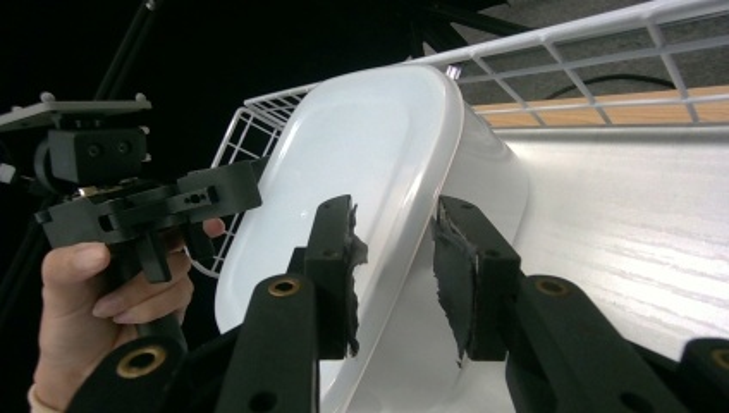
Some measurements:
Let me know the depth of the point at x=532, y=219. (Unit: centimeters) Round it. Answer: 14 cm
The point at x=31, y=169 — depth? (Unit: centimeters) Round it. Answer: 21 cm
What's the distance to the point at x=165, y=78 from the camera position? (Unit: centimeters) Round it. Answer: 82 cm
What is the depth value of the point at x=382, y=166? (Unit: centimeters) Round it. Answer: 12 cm
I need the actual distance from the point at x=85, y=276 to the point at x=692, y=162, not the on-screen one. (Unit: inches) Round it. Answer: 9 in
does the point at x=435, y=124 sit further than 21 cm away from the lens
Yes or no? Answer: No
